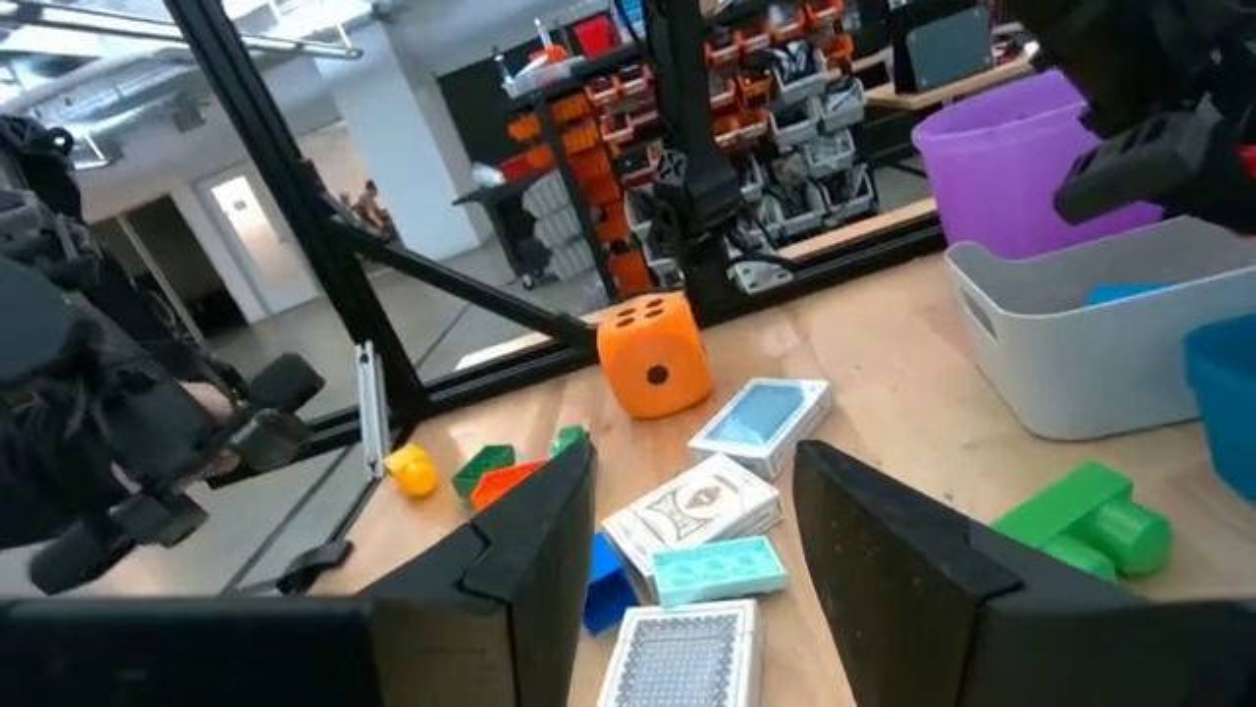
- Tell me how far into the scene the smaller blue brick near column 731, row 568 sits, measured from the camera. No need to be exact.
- About 321 mm.
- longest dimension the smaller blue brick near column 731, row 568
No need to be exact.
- About 62 mm.
